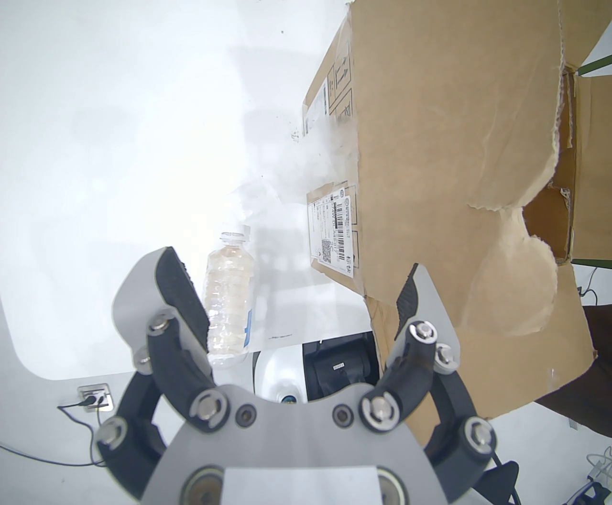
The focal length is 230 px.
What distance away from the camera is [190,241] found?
1.003 feet

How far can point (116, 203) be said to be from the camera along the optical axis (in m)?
0.277

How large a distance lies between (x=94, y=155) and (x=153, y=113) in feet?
0.291

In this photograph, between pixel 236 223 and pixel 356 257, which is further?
pixel 236 223

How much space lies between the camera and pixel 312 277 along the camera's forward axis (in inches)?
14.02

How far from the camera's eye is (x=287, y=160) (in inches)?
12.54

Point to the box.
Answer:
(430, 143)

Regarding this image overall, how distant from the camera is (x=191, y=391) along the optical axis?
6.5cm

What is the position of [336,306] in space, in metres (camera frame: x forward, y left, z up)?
(0.373, -0.064, -0.084)

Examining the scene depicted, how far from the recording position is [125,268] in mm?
290

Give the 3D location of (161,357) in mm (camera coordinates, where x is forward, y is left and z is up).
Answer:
(72, 44, -33)

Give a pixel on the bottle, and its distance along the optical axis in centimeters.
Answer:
(230, 292), 29.3 centimeters

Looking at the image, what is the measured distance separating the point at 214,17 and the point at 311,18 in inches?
5.16

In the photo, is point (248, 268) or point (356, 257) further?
point (248, 268)

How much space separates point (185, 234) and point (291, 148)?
0.187m

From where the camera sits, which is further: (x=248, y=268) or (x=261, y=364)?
(x=261, y=364)

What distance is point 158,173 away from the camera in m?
0.285

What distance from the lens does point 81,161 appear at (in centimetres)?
26.1

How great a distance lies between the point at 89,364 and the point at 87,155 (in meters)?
0.274
